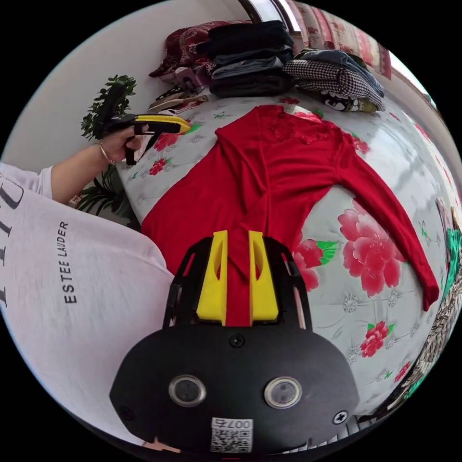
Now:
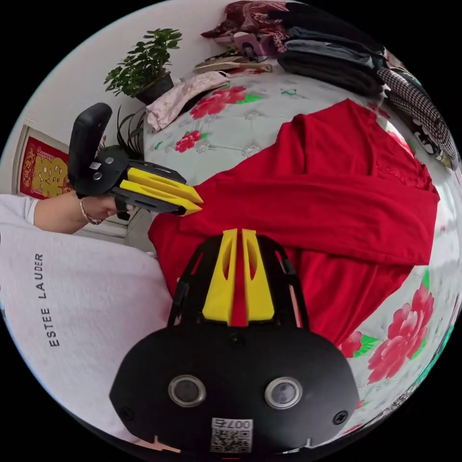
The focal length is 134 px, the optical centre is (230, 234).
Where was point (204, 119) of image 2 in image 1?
[165, 150]
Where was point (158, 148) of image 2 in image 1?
[135, 177]
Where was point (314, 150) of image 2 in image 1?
[236, 148]
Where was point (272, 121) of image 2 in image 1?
[210, 139]
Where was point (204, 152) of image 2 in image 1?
[170, 171]
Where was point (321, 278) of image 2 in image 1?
[255, 210]
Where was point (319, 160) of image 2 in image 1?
[239, 152]
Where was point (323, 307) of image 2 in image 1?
[265, 226]
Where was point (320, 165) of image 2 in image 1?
[240, 154]
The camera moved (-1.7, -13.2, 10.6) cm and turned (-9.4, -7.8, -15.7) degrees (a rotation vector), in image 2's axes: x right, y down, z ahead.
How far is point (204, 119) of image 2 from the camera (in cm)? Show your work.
Same point in image 1: (165, 150)
Lens distortion: too large to triangulate
Depth ≈ 32.3 cm
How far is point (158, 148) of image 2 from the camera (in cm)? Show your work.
Same point in image 1: (135, 177)
Lens distortion: too large to triangulate
Depth ≈ 37.1 cm
